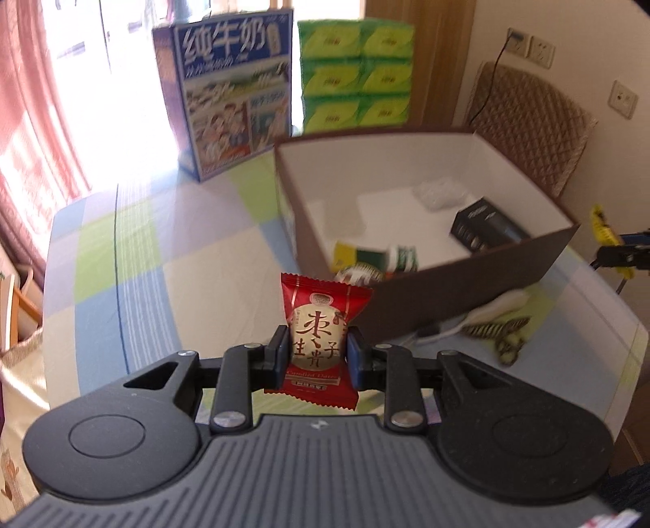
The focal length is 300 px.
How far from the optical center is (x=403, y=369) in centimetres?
8.5

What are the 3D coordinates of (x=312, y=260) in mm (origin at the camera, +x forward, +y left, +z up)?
(275, 6, -2)

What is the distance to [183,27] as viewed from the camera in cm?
29.2

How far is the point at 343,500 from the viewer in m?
0.039

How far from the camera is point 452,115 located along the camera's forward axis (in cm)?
97.2

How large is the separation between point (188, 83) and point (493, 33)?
3.128 ft

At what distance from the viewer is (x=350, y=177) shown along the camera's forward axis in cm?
44.0

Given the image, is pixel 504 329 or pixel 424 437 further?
pixel 504 329

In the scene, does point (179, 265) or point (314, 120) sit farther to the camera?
point (314, 120)

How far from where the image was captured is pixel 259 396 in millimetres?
270

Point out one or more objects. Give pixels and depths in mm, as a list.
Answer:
- tabletop (134, 260): 371 mm
- blue milk carton (228, 94): 421 mm
- quilted brown chair (536, 134): 683 mm

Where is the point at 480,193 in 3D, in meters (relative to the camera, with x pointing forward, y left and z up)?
(0.463, -0.280, 0.114)

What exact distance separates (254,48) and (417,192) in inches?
14.23

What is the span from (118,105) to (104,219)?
1.012 meters

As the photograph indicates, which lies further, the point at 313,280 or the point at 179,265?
the point at 179,265

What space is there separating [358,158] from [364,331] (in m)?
0.258

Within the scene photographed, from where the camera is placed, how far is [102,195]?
1.539 feet

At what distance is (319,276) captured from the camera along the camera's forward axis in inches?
10.08
